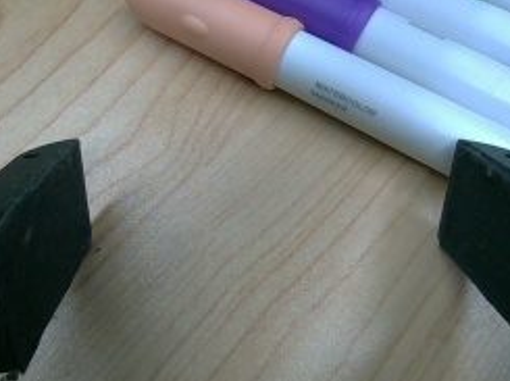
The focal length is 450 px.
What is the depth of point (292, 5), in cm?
11.1
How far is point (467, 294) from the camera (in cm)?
9.6
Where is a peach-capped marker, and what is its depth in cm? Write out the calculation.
Location: (209, 17)
Edges: (378, 137), (406, 79)
Size in pixels = √((406 - 378)² + (137 - 79)²) = 64 px
True size ≈ 1.4 cm
Distance = focal length · true size / size in pixels = 450 · 1.4 / 64 = 9.8 cm
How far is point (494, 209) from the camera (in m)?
0.072
